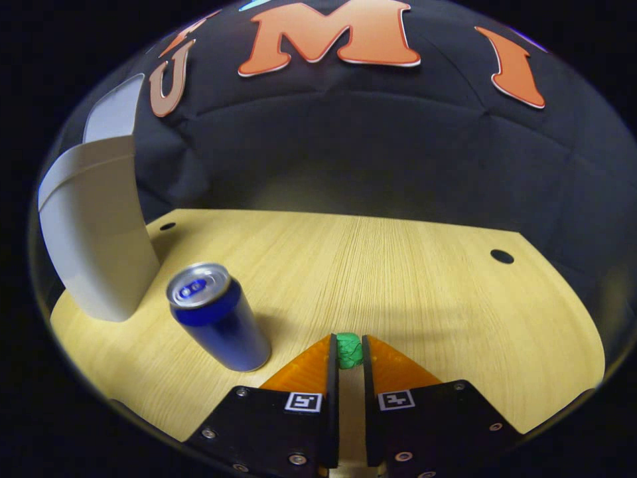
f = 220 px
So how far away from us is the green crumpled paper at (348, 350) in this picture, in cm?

13 centimetres

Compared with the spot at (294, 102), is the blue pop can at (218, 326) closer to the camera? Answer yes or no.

Yes

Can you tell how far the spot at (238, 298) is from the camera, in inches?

5 inches

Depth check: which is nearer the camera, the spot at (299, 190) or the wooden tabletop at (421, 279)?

The wooden tabletop at (421, 279)

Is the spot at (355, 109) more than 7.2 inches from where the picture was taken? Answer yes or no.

Yes

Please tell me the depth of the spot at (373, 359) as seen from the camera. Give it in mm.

101 millimetres

